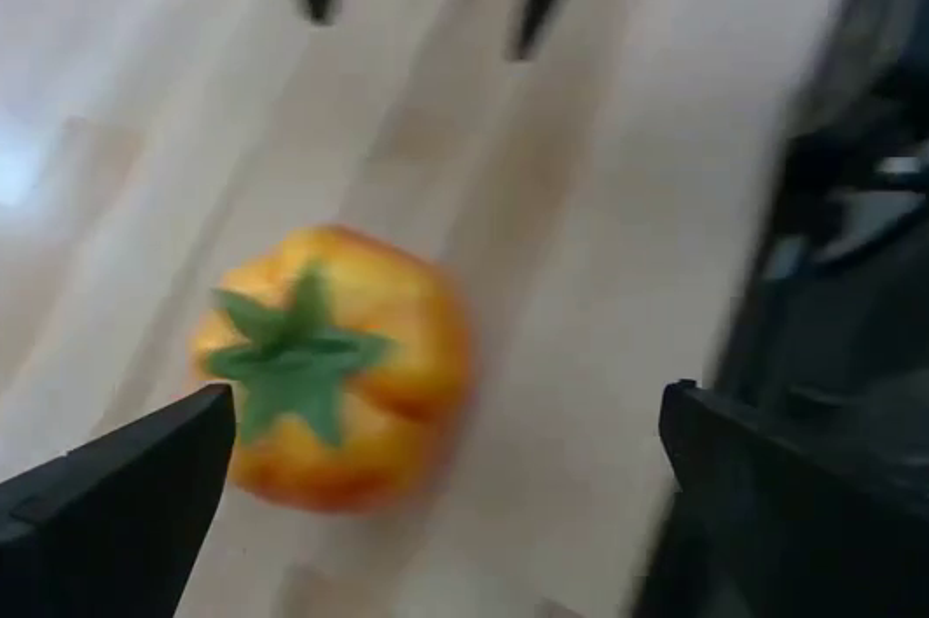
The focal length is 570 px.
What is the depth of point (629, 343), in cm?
18.5
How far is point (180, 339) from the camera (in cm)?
21.0
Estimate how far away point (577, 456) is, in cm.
17.9
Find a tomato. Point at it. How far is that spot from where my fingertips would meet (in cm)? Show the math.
Where the fingertips would meet: pixel (452, 408), depth ~ 11.0 cm
Tomato: pixel (334, 332), depth ~ 13.7 cm
Ahead = object depth - fingertip depth = 13.7 - 11.0 = 2.7 cm
Right of the fingertips ~ -2.6 cm
Down from the fingertips ~ -1.4 cm
Straight-line distance = sqrt(ahead**2 + right**2 + down**2) = sqrt(2.7**2 + (-2.6)**2 + (-1.4)**2) = 4.0 cm
